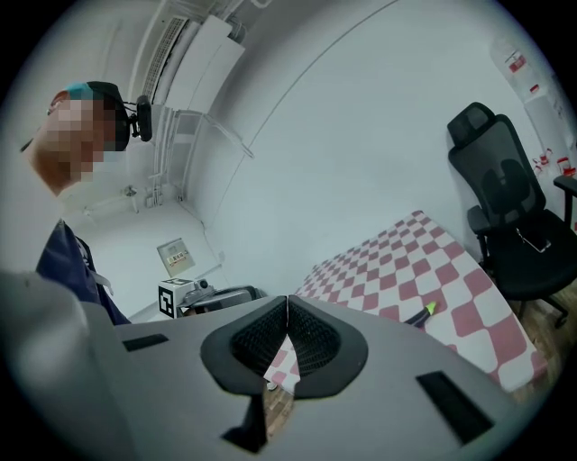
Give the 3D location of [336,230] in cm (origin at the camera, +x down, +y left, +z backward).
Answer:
(1.4, -38.8, -107.9)

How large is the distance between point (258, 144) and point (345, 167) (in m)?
0.873

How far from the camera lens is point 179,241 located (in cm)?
197.4

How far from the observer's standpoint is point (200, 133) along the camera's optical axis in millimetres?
1519

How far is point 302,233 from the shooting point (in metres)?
1.262

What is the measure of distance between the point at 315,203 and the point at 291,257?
631mm

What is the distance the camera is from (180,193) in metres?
2.185

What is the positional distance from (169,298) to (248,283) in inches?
84.06

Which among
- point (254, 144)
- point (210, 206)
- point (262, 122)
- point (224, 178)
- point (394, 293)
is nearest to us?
point (394, 293)

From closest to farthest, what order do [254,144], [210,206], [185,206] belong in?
[254,144]
[210,206]
[185,206]

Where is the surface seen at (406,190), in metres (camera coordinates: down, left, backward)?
(-0.258, -0.775, -0.723)

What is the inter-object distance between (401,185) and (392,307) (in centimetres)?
79.0

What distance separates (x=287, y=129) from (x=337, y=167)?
0.552 m

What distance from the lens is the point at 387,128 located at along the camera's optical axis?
651mm

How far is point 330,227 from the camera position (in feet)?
3.603

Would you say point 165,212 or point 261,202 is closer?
point 261,202

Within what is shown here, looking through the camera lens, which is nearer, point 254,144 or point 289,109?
point 289,109

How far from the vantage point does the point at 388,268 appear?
514mm

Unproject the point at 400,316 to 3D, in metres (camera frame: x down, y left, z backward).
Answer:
(0.251, -0.319, -0.285)

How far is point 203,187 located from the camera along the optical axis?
1948mm

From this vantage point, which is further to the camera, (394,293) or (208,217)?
(208,217)

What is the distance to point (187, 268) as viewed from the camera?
6.142ft

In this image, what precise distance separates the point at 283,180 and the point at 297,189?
0.521 ft
